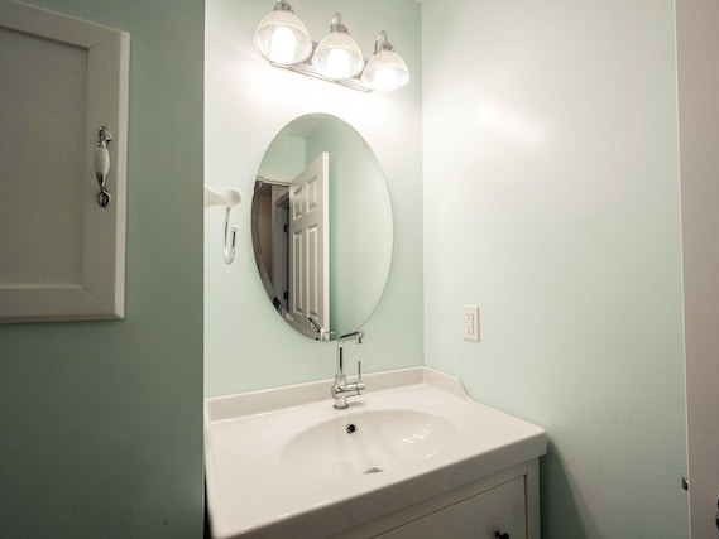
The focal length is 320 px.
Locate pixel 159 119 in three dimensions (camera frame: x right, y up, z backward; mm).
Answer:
(-313, 235, -476)

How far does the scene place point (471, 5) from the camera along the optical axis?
1111mm

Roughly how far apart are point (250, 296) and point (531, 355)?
0.86 meters

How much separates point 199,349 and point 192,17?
0.54 m

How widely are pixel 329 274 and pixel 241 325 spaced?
1.13 feet

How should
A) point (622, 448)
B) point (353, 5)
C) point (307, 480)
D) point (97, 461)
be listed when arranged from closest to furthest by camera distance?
point (97, 461) < point (307, 480) < point (622, 448) < point (353, 5)

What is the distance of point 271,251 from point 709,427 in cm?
100

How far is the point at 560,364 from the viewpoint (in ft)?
2.83

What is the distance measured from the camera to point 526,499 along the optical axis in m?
0.84

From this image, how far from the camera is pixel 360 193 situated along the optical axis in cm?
121

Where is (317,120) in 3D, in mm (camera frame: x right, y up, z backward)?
(-153, 532, -1119)

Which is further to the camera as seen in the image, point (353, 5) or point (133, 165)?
point (353, 5)

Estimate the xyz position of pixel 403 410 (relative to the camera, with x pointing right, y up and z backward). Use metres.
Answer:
(0.14, -0.46, -1.04)

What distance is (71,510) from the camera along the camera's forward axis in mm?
410

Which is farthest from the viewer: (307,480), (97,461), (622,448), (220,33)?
(220,33)

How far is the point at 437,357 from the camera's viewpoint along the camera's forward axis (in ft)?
4.11

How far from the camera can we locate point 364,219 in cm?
122

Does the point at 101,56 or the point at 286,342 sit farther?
the point at 286,342

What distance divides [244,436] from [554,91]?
1.24m

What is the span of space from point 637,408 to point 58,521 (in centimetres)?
106

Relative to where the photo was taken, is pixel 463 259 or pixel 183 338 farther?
pixel 463 259

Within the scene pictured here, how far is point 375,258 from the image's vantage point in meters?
1.23

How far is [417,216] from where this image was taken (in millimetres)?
1328
